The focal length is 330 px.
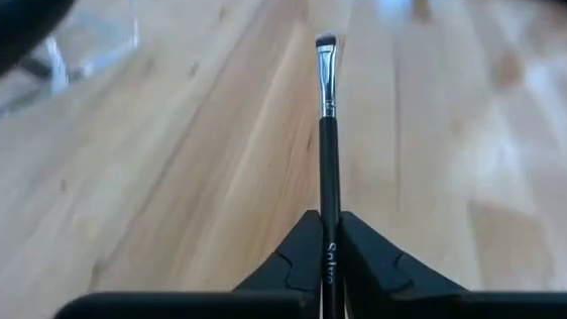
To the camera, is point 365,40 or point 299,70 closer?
point 299,70

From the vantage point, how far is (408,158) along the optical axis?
0.198m

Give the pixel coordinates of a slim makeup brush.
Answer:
(326, 128)

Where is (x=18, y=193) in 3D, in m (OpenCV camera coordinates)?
(-0.112, 0.014, 0.143)

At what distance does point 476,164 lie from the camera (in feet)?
0.677

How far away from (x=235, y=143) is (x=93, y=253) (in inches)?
3.31

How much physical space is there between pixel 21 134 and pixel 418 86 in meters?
0.254

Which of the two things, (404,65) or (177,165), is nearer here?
(177,165)

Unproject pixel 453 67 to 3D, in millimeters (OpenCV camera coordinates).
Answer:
(152, -82, 285)

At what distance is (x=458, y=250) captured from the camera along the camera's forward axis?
0.161 metres

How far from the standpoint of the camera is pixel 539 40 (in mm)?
367

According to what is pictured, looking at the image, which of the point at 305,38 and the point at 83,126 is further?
the point at 305,38

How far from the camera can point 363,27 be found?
300 millimetres

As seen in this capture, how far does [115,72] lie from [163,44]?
1.63 inches

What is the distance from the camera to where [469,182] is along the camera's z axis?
0.195 meters

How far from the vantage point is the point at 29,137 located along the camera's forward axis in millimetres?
162

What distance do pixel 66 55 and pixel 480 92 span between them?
0.993 ft

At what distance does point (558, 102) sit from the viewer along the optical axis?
0.280 m
